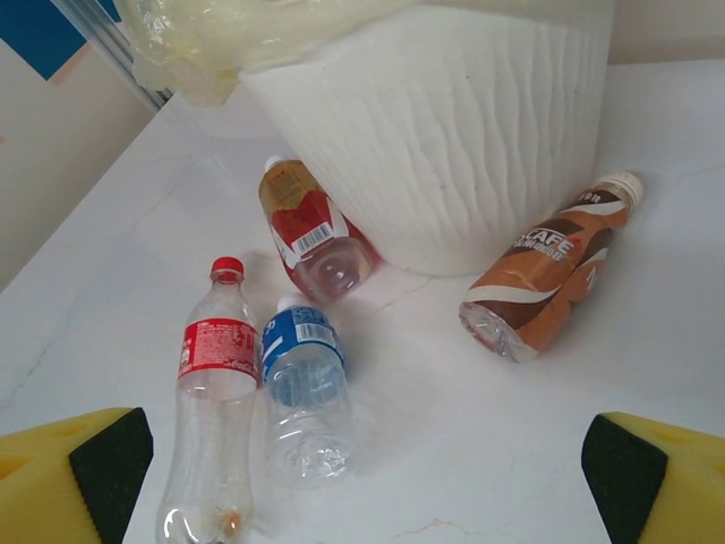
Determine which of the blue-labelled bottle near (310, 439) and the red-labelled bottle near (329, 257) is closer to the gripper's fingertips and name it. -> the blue-labelled bottle
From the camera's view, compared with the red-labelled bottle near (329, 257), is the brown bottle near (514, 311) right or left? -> right
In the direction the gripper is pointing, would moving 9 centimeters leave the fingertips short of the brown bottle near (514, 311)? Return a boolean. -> true
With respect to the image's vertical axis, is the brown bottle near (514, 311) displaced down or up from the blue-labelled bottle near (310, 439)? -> up
